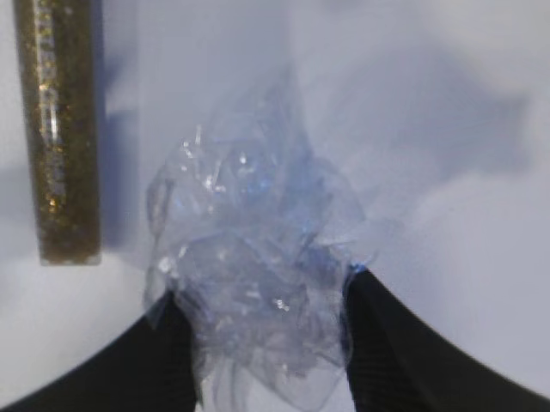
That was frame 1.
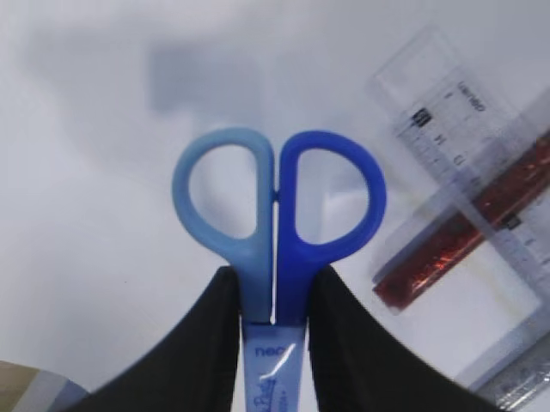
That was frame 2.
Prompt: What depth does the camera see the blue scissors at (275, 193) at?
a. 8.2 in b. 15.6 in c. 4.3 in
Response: c

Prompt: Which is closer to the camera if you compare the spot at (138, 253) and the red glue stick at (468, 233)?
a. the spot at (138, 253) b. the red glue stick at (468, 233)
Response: b

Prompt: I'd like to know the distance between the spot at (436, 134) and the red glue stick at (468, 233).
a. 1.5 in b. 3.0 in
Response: a

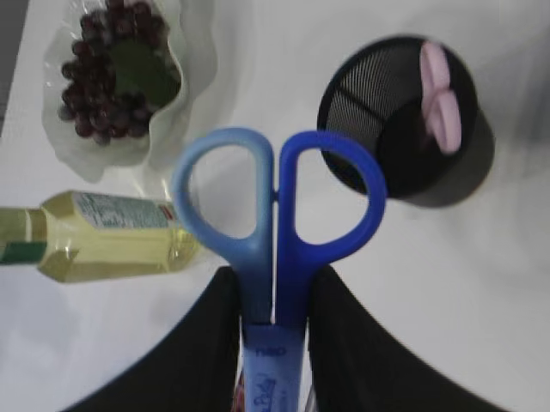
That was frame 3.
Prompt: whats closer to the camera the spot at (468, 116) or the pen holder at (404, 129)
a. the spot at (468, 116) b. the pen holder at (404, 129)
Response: a

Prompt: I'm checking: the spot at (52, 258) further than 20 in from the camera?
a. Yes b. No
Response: b

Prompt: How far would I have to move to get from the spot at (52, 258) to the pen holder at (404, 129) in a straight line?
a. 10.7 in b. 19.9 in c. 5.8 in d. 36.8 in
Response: a

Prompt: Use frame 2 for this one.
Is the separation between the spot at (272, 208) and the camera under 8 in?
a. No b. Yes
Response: b

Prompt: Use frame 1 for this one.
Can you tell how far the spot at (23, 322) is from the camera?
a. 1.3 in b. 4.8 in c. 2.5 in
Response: b

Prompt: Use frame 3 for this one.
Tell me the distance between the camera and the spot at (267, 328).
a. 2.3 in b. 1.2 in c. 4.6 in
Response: c

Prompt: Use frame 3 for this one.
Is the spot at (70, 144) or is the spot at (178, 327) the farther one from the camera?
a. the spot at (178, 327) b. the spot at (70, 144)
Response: b

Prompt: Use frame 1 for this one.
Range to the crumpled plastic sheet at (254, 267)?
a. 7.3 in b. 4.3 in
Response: b

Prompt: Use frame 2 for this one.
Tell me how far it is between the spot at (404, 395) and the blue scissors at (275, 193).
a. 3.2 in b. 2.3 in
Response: b

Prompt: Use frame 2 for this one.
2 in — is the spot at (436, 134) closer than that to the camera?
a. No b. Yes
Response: a

